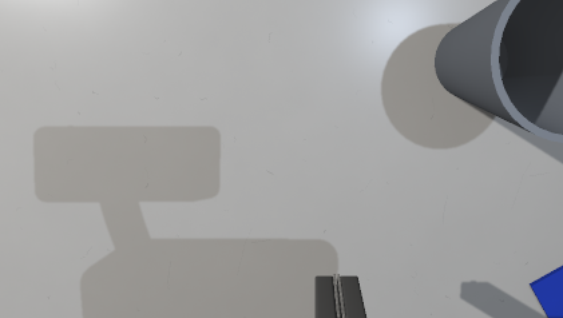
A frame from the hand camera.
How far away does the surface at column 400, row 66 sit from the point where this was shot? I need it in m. 0.266 m
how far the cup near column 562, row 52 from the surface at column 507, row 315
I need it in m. 0.180 m
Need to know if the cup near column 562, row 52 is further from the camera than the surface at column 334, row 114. Nope
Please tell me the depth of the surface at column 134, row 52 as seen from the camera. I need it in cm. 27.6 cm
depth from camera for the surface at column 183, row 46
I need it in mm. 273 mm
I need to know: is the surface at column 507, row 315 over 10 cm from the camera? Yep
